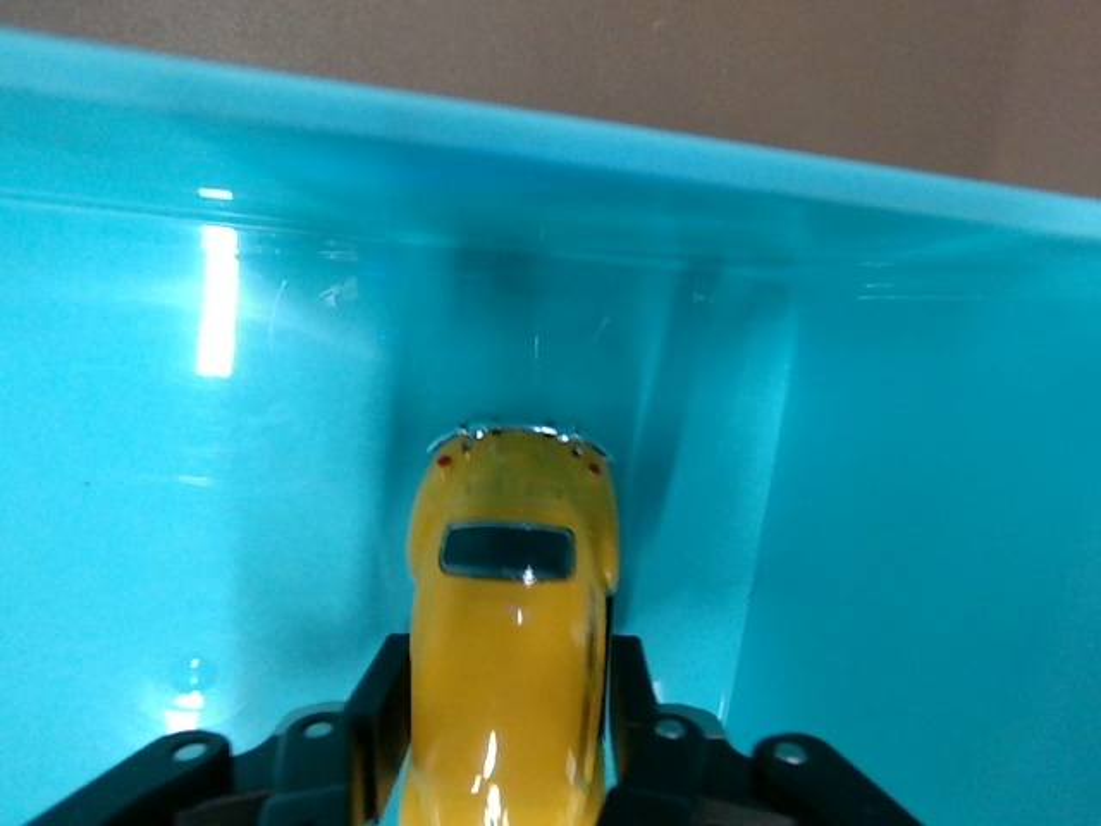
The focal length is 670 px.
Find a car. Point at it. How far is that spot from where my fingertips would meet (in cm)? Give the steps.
Where the fingertips would meet: pixel (514, 672), depth ≈ 16.4 cm
Car: pixel (513, 525), depth ≈ 13.0 cm
Ahead = object depth - fingertip depth = 13.0 - 16.4 = -3.4 cm
Right of the fingertips ≈ 0.2 cm
Down from the fingertips ≈ -4.2 cm
Distance = √(ahead² + right² + down²) = √((-3.4)² + 0.2² + (-4.2)²) = 5.4 cm
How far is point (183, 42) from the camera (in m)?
0.133
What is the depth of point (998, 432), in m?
0.131
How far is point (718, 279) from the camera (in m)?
0.171
